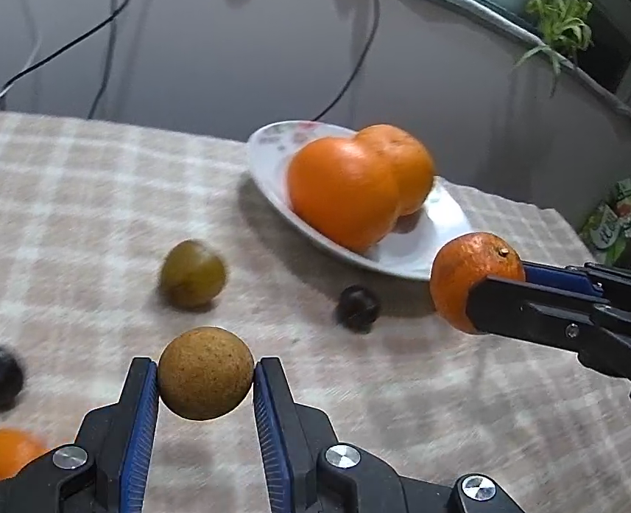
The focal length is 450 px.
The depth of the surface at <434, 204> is 14 in.
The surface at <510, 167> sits 28 in from the camera.
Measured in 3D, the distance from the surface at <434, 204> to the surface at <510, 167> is 17 in.
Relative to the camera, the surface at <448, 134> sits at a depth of 25 in.
